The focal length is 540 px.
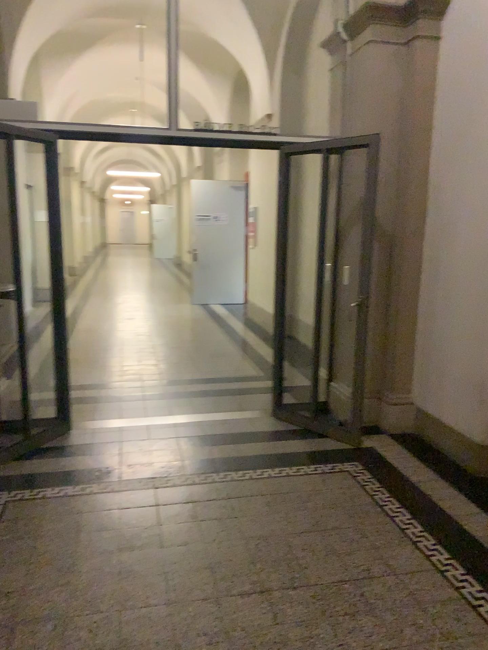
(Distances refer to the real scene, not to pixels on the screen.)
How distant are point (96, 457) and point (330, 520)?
159 cm

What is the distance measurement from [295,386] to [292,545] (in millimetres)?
1887

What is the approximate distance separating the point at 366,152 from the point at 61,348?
8.40ft

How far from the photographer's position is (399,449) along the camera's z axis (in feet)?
12.4

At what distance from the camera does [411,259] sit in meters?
3.92

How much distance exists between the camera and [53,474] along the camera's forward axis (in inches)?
129

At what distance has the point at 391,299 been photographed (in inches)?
160

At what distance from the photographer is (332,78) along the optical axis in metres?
4.38

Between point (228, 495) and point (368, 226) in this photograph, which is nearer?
point (228, 495)

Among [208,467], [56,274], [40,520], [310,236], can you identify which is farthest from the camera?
[310,236]

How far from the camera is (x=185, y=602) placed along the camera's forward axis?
87.3 inches

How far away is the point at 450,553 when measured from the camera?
2.56 metres

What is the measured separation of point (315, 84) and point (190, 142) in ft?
5.53

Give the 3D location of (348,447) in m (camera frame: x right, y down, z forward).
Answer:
(0.74, 0.91, 3.79)

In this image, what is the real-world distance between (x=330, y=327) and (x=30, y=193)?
2.47 m

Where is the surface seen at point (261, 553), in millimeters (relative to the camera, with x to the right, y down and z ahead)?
(89, 1111, 2545)

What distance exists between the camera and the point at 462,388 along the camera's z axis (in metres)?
3.49

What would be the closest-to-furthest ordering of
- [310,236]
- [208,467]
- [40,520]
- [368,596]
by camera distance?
[368,596] → [40,520] → [208,467] → [310,236]

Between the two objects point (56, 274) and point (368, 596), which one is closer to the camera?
point (368, 596)

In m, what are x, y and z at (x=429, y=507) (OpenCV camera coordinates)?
(1.02, 1.04, 2.96)

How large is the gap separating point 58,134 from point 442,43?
262 cm

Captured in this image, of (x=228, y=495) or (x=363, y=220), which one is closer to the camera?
(x=228, y=495)

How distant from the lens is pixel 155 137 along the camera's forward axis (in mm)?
3855
